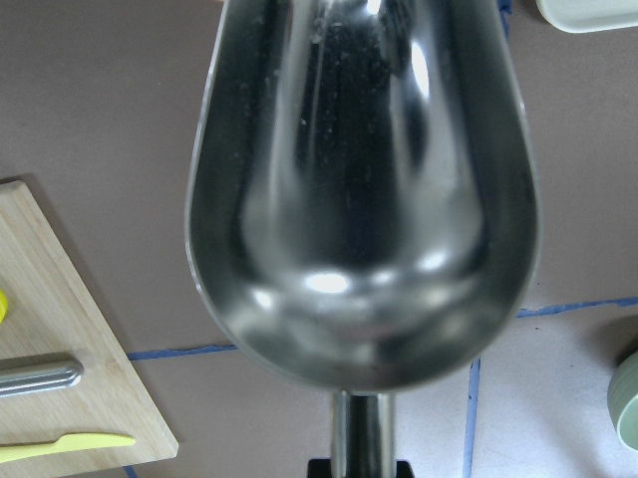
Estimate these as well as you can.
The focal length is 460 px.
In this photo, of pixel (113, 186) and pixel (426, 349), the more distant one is pixel (113, 186).
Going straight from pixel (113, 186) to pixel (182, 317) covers 13.5 cm.
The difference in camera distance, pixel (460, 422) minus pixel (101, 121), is 18.7 cm.
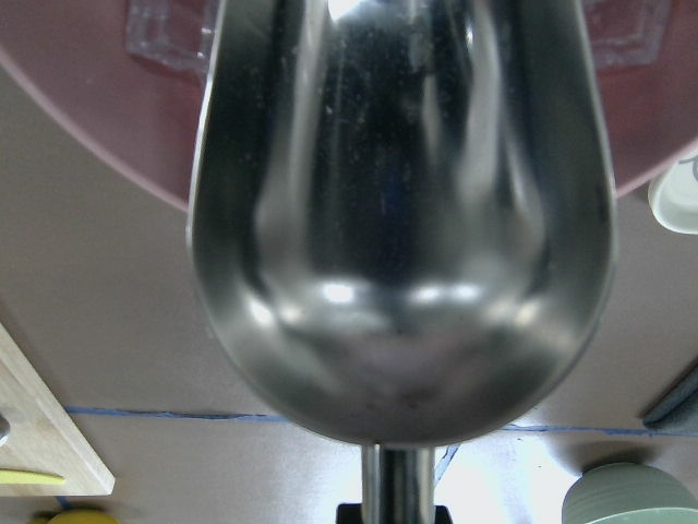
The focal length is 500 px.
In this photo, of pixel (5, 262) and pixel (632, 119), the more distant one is pixel (5, 262).
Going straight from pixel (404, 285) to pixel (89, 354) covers 32.3 cm.
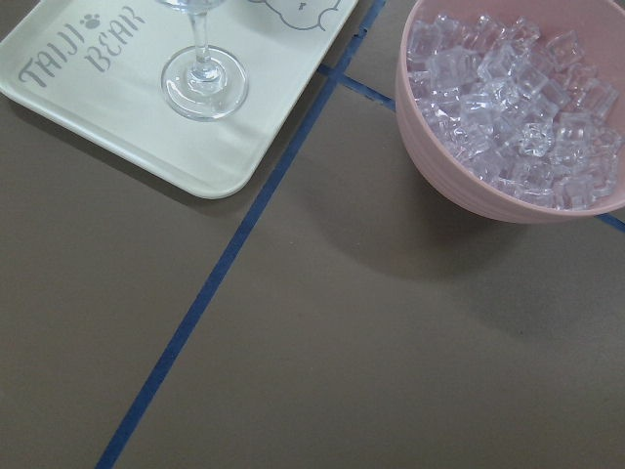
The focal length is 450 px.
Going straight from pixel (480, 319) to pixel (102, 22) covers 39.4 cm.
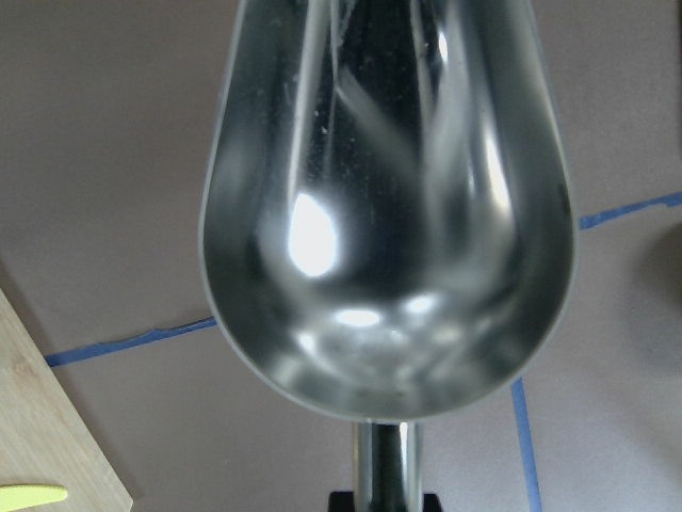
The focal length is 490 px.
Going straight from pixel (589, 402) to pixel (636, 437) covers 6.3 cm.
